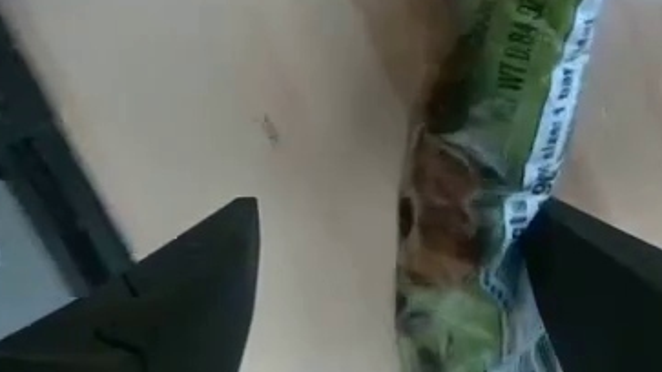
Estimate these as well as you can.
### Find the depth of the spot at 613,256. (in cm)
Approximately 8.1 cm.

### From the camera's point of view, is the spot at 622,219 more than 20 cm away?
no

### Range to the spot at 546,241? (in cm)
Estimated at 9.7 cm.

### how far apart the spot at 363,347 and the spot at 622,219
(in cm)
I'd say 5.9 cm.

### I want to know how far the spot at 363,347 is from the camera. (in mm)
That's 132 mm.

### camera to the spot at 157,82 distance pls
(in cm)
Estimated at 11.9 cm.

